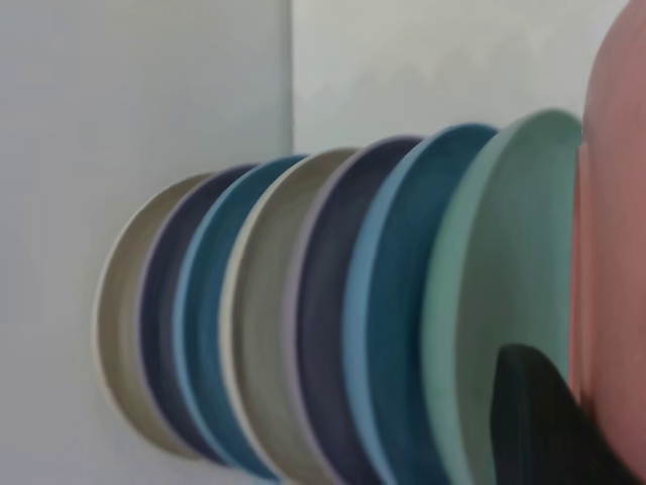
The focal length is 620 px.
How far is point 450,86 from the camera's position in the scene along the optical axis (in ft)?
1.29

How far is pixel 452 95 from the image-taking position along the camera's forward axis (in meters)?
0.39

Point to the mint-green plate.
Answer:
(505, 283)

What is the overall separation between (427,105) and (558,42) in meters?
0.09

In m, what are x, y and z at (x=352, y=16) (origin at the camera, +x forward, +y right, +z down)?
(0.458, 0.016, -0.172)

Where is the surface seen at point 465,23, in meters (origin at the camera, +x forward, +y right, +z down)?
(0.383, 0.083, -0.139)

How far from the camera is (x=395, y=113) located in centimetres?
42.9

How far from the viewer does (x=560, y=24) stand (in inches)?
13.41

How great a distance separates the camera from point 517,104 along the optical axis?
35.7cm

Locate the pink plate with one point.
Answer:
(618,202)

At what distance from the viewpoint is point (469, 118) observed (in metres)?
0.38

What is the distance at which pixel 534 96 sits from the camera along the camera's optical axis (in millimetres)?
349

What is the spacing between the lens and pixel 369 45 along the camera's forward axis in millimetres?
449
